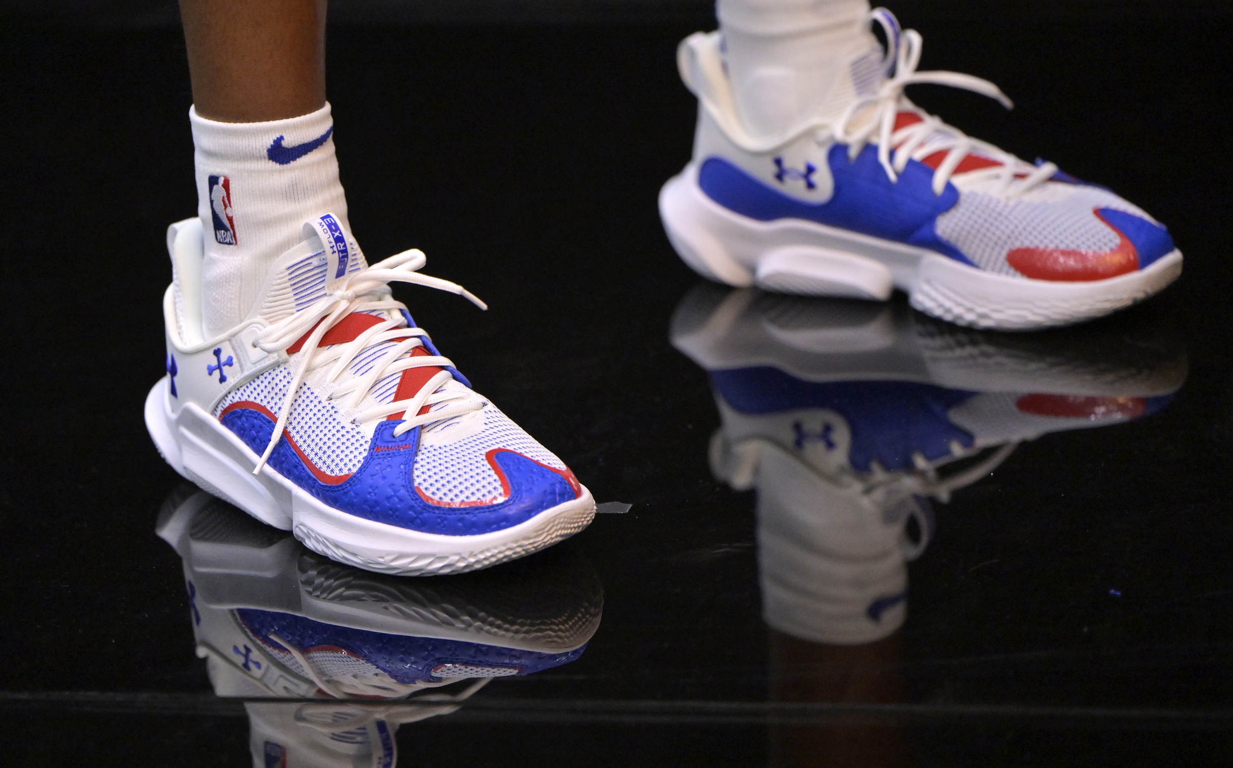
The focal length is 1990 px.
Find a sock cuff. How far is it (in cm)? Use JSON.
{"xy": [261, 137], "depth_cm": 98.7}
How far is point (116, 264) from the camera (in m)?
1.42
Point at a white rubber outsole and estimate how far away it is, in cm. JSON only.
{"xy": [882, 268], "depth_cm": 129.1}
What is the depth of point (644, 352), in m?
1.25
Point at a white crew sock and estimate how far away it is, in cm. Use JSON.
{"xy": [258, 202], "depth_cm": 99.5}
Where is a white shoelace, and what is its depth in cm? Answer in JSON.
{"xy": [386, 365], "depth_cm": 100.2}
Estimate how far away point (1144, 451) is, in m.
1.08
